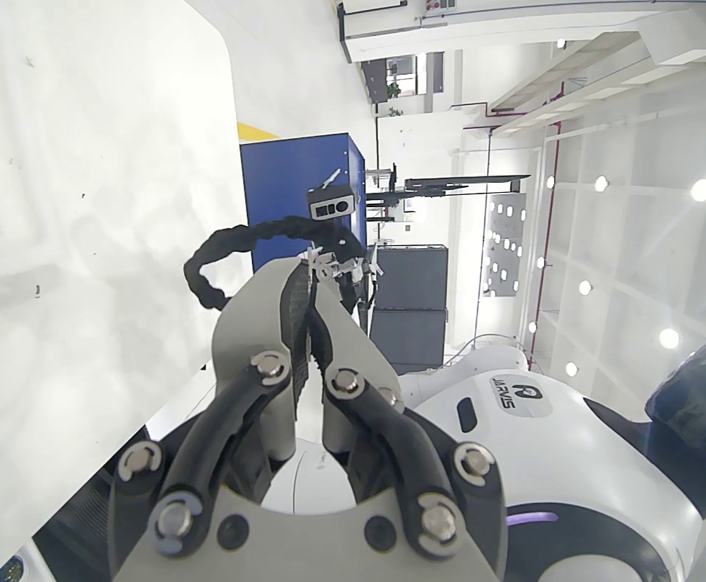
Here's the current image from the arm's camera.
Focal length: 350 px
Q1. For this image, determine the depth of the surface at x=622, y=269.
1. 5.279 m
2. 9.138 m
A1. 1

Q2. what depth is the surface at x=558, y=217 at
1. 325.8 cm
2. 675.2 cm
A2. 2

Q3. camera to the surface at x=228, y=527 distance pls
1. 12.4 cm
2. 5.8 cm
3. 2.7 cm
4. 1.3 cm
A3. 2

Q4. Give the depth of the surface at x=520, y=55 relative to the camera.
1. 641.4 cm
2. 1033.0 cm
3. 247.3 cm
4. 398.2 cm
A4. 1

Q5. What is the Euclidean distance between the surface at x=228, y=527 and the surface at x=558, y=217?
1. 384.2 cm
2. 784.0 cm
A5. 2

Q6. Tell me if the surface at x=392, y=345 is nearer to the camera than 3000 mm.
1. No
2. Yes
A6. 1

